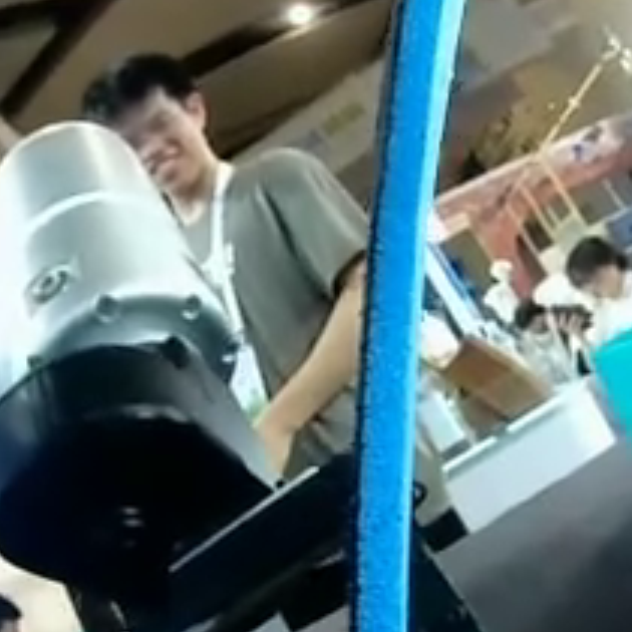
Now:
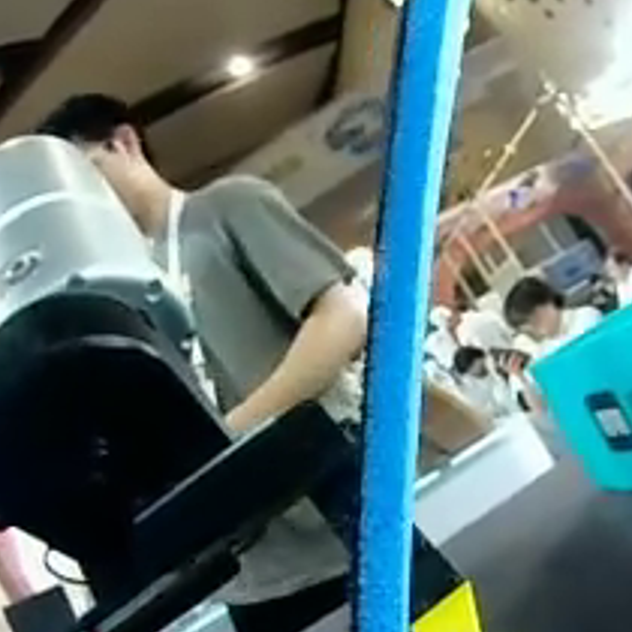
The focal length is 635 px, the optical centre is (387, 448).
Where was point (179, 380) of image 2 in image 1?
[210, 434]
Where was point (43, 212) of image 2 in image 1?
[78, 215]
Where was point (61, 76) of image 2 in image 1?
[114, 27]
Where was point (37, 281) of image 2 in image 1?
[67, 300]
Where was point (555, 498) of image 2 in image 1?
[611, 482]
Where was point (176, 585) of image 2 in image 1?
[214, 629]
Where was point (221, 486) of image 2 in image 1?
[259, 535]
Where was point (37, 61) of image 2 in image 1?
[91, 11]
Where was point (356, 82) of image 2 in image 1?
hidden
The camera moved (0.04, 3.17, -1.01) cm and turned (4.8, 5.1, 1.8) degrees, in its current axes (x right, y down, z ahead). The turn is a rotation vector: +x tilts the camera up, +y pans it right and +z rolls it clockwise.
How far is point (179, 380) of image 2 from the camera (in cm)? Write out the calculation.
Same point in image 1: (210, 434)
Lens distortion: too large to triangulate
Depth ≈ 17.1 cm
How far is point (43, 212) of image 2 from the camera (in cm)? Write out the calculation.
Same point in image 1: (78, 215)
Lens distortion: too large to triangulate
Depth ≈ 25.3 cm
